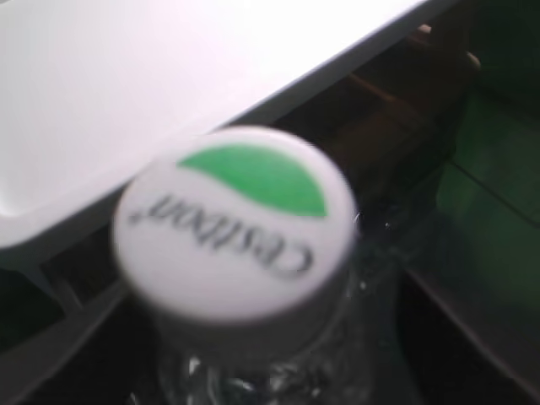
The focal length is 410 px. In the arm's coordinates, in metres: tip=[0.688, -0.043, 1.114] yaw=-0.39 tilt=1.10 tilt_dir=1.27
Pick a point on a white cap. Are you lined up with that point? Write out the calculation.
White cap: at (197, 221)
Spot straight below the gripper: (277, 298)
Error right in the picture ≈ -0.008 m
Error up in the picture ≈ -0.010 m, ignoring height (the point only appears above the landing spot because of the viewpoint)
Picture right, in the arm's axes = (cos(yaw), sin(yaw)) = (cos(-0.39), sin(-0.39)) = (0.925, -0.380)
Picture up, in the arm's axes = (-sin(yaw), cos(yaw)) = (0.380, 0.925)
Move = error right · picture right + error up · picture up = -0.008 · (0.925, -0.380) + (-0.010) · (0.380, 0.925) = (-0.011, -0.006) m
New position = tip + move = (0.688, -0.043) + (-0.011, -0.006) = (0.677, -0.049) m
Length of the move = √((-0.011)² + (-0.006)²) = 0.013 m
Lined up (within 0.02 m)? 0.013 < 0.02, so yes
